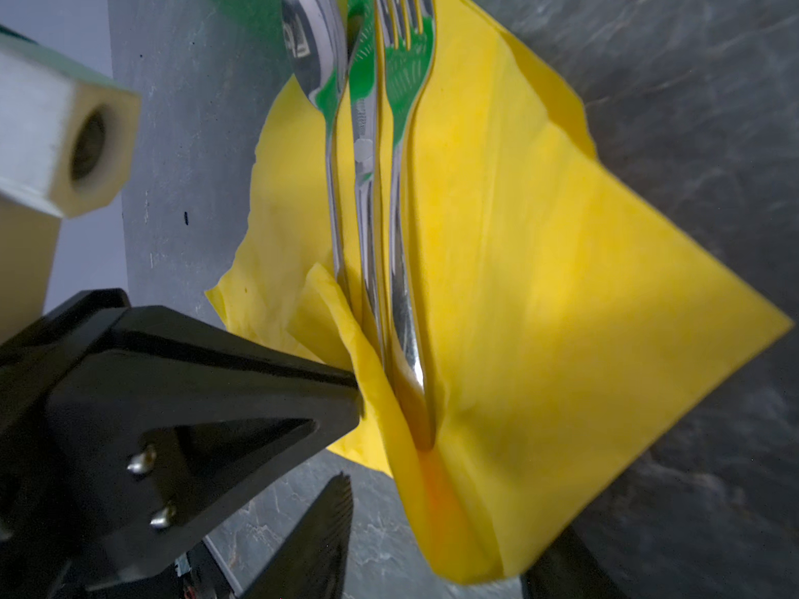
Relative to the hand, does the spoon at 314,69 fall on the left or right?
left

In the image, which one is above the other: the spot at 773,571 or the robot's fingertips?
the robot's fingertips

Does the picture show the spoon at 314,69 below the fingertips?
no

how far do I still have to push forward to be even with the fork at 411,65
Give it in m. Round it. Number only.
0.07

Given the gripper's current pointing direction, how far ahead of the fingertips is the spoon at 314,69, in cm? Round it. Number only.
10

